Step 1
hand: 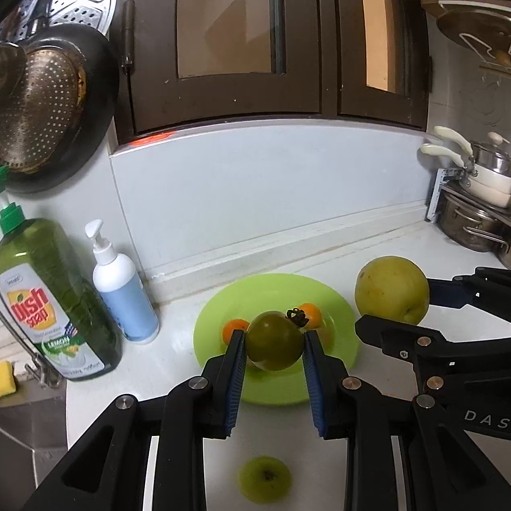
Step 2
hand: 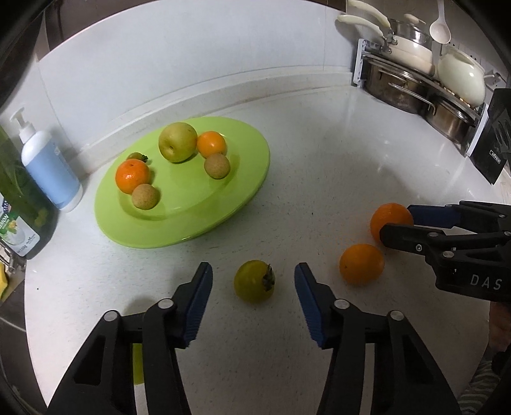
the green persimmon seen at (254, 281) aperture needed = 27 mm
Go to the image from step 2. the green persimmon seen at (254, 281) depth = 118 mm
